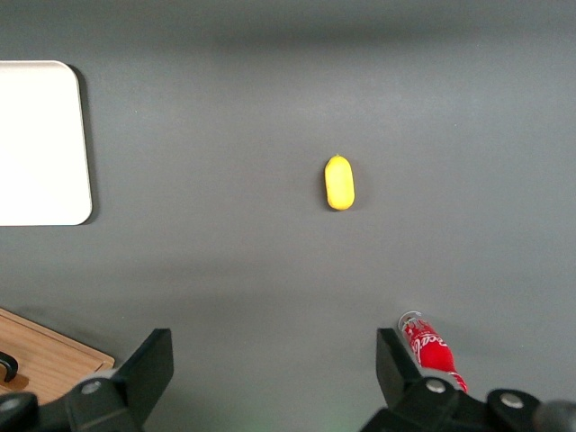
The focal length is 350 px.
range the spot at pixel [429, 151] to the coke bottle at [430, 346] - 31.1 centimetres.
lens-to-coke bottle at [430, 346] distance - 51.5 centimetres.
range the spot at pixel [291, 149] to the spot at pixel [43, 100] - 40.5 centimetres.
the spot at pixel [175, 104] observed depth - 55.8 centimetres.
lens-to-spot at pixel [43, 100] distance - 55.1 centimetres.
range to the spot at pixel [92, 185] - 57.8 centimetres.
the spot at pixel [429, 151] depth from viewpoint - 57.8 centimetres.
